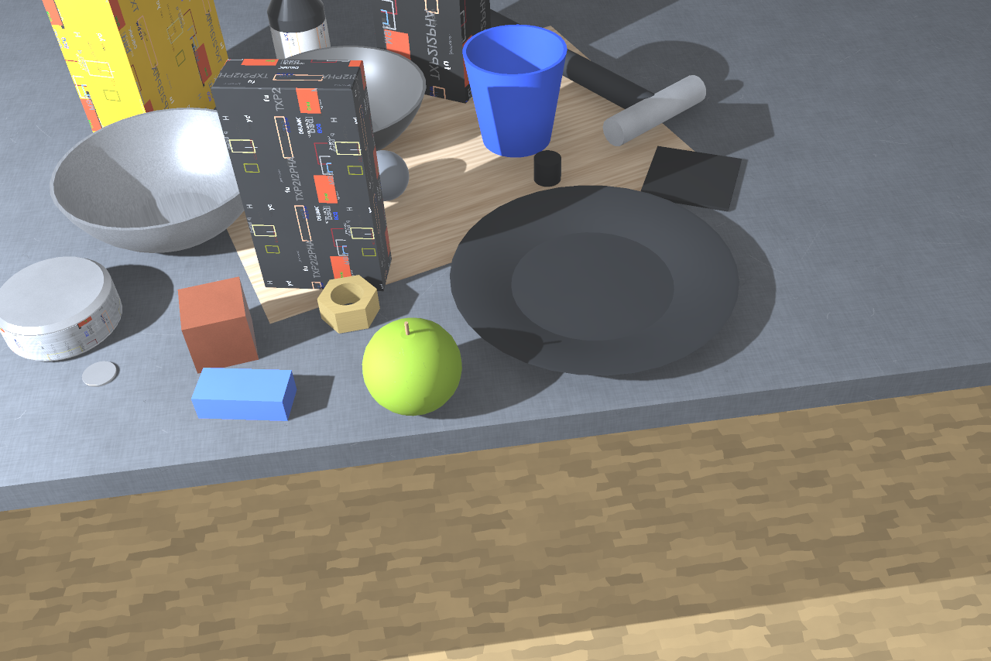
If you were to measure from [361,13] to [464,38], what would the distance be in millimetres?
240

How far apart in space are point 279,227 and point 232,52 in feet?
1.33

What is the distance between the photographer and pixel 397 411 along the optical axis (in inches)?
24.71

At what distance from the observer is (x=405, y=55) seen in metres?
0.92

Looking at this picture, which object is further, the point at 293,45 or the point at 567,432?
the point at 293,45

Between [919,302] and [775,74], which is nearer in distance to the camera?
[919,302]

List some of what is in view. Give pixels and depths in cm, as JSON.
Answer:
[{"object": "can", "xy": [58, 308], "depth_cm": 68.8}, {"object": "cap", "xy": [547, 168], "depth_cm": 81.6}]

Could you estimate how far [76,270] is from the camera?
2.355ft

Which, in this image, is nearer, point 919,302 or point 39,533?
point 919,302

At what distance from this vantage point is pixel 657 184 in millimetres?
821

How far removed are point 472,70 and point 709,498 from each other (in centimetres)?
92.0

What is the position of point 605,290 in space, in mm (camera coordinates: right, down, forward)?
(83, -30, 726)

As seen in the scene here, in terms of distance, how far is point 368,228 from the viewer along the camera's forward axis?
2.286ft

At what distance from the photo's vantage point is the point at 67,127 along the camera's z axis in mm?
927

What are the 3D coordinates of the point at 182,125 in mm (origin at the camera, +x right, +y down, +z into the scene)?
(-274, -179, 837)

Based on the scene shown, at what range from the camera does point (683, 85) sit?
890 mm

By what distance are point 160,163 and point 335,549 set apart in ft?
2.58

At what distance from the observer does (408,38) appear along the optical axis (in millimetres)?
908
